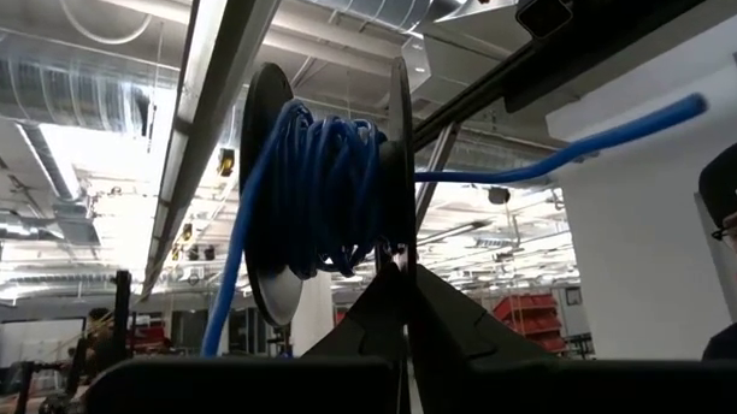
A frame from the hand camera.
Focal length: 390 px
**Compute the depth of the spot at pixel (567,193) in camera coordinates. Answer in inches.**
137.5in

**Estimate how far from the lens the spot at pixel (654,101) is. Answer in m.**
2.922m

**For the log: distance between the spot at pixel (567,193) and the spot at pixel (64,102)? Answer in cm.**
371.6cm

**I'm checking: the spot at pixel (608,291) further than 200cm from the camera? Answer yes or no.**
yes

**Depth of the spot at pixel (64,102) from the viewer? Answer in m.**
2.043m

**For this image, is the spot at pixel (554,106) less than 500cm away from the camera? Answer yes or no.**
yes

